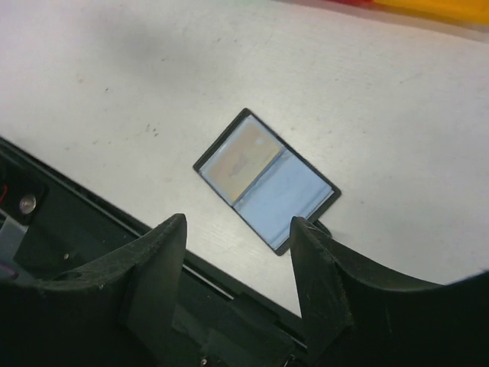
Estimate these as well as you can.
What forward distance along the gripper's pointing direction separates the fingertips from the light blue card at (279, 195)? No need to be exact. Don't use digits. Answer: fourteen centimetres
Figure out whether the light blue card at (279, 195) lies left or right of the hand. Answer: right
